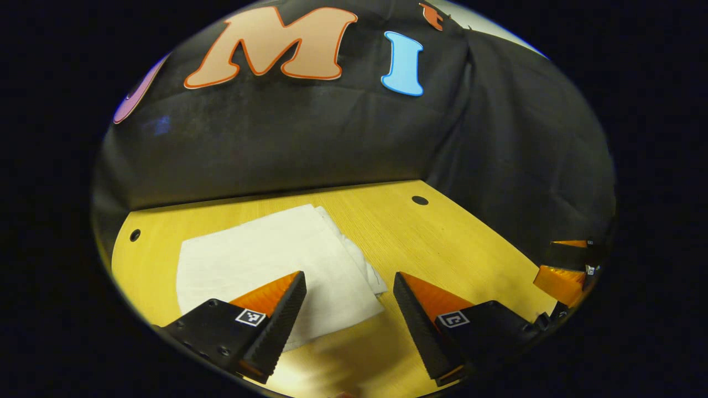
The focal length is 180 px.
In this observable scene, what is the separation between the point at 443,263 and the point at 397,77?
52.2cm

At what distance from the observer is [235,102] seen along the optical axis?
23.4 centimetres

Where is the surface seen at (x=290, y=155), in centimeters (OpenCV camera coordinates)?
(-14.3, -11.9, 36.9)

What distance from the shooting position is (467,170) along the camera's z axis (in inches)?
22.67

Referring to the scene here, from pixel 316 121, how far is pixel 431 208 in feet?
1.285

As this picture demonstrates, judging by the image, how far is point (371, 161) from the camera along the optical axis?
472 millimetres

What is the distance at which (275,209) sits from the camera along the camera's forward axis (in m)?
0.390

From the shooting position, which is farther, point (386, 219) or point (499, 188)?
point (499, 188)

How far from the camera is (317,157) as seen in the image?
0.401 metres

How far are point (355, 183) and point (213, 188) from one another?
1.274ft

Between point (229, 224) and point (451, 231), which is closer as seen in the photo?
point (229, 224)

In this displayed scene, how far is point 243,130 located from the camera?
0.927ft

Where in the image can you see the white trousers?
(265, 265)

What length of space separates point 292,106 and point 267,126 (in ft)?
0.228

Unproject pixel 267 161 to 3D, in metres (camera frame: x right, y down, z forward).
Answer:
(-0.193, -0.104, 0.353)

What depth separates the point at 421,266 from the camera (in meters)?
0.288

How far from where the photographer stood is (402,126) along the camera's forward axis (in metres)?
0.439

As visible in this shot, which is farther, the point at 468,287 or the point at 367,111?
the point at 367,111
